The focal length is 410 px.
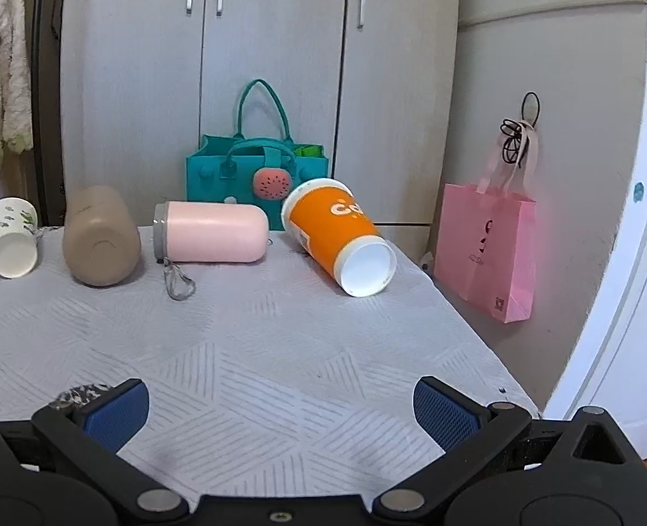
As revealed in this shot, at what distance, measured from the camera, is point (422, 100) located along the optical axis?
3.517 feet

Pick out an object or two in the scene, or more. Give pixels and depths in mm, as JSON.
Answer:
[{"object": "orange paper cup", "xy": [338, 235], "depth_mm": 381}, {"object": "teal tote bag", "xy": [256, 168], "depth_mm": 804}, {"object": "grey strap", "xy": [177, 285], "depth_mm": 357}, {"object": "tan tumbler", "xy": [100, 235], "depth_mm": 313}, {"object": "pink gift bag", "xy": [488, 249], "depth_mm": 874}, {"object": "pink tumbler", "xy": [211, 232], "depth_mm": 387}]

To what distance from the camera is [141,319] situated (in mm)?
300

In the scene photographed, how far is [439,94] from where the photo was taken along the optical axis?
1.079m

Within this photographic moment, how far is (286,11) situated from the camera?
86.5 cm

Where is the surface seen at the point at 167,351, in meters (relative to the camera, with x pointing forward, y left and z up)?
(0.268, 0.109, -0.061)

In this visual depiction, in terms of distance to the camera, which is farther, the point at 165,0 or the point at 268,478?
the point at 165,0

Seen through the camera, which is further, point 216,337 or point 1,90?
point 1,90

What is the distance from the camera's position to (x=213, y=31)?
83.7cm

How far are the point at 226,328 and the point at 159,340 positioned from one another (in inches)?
2.06

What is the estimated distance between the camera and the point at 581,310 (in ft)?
2.215

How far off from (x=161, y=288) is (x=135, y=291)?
2.4 cm

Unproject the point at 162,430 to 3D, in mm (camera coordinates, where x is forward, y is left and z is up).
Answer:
(204, 89, -93)

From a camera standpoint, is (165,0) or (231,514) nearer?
(231,514)

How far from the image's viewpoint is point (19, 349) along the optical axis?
23.5 centimetres

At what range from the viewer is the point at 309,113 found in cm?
99.2

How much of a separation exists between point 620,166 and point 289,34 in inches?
30.67

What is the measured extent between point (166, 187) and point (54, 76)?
51.7 centimetres
